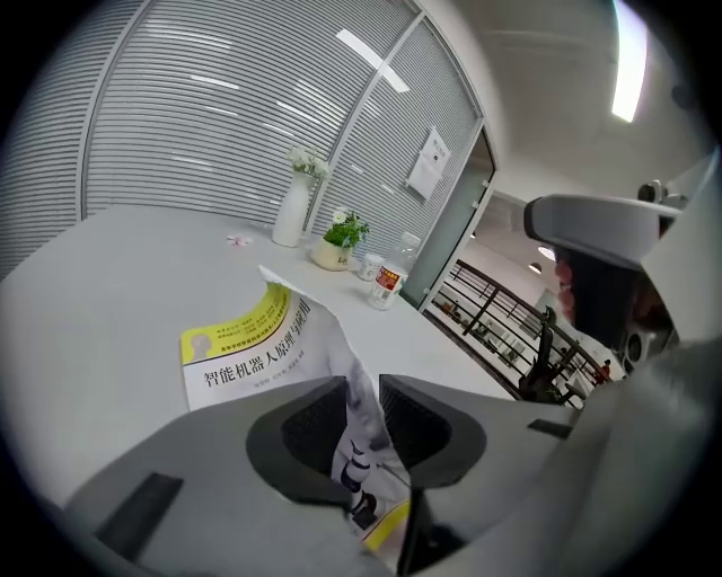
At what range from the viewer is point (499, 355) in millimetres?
2208

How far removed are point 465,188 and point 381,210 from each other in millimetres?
1850

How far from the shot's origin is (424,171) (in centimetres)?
108.1

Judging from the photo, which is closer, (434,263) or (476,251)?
(434,263)

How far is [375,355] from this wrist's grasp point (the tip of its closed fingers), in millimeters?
166

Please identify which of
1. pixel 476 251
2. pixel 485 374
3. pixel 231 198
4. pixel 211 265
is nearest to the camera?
pixel 211 265

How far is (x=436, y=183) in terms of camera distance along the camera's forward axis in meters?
1.21

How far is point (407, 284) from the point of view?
2.62m

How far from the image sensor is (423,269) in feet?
8.05

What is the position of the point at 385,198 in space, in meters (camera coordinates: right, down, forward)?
(0.165, -0.609, 1.066)

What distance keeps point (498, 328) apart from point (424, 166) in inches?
107.66

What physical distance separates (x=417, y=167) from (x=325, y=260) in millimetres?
1073

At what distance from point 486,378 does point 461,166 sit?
176.3 centimetres

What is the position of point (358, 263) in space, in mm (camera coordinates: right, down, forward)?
(-11, -107, 707)

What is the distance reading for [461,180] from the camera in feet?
6.61

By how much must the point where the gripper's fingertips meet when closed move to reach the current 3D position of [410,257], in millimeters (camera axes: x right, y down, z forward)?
(104, -125, 267)

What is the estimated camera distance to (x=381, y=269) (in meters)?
0.39

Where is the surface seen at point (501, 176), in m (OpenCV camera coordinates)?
(2.018, -1.618, 1.756)

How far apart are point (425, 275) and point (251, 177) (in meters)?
2.37

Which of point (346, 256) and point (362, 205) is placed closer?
point (346, 256)

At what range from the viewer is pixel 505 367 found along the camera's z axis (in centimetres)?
209.1

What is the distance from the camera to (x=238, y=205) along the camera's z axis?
2.020ft

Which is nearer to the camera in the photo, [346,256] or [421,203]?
[346,256]

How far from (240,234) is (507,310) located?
10.823 feet

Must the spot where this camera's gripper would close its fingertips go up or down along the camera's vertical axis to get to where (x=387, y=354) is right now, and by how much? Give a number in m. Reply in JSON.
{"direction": "down", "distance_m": 0.060}

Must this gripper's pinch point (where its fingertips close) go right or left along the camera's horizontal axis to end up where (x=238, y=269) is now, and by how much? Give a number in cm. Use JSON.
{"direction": "left", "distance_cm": 26.3}

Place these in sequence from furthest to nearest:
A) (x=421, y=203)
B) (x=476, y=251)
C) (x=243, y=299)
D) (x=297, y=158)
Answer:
(x=476, y=251) > (x=421, y=203) > (x=297, y=158) > (x=243, y=299)
